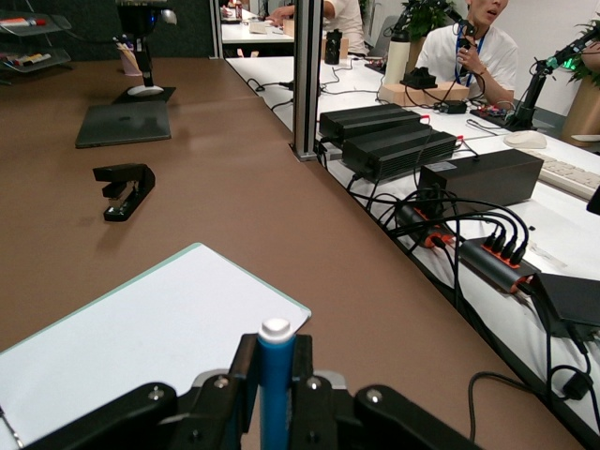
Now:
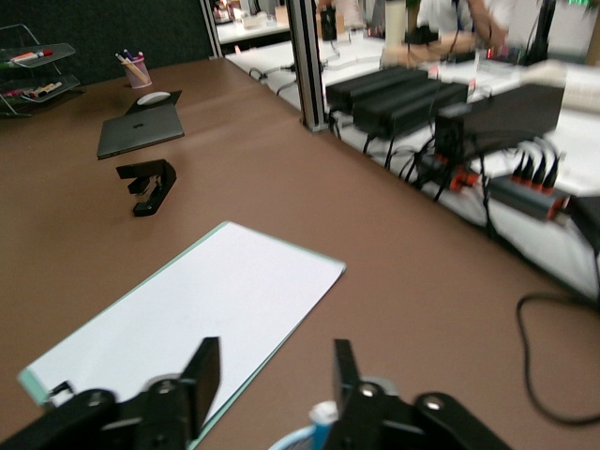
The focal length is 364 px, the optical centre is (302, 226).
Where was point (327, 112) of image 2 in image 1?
[318, 139]
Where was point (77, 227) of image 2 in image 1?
[40, 221]
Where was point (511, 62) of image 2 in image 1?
[498, 124]
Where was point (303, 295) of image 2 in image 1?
hidden
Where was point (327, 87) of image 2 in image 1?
[322, 114]
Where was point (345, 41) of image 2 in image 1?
[346, 67]
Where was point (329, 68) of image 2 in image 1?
[326, 93]
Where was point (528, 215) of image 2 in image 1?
[493, 285]
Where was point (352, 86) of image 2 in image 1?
[346, 119]
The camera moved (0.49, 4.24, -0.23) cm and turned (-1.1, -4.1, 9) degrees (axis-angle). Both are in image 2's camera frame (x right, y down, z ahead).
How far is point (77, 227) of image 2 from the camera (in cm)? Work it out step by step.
Same point in image 1: (40, 221)
Lens distortion: small
Corrected for the turn = (40, 221) rotated by (1.1, 4.1, -9) degrees = (79, 252)
Parallax in y = 252 - 227 = 25 px
Pixels from centre = 252 - 226 = 26 px
Depth = (focal length * move down - pixels from centre * move ahead) / parallax = (364 * 4.24 - 26 * (-0.23)) / 25 = (1543.36 - (-5.98)) / 25 = 1549.34 / 25 = 62.0 cm
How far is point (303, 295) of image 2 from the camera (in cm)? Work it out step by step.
Same point in image 1: hidden, so can't triangulate
Depth by eye: about 41.5 cm
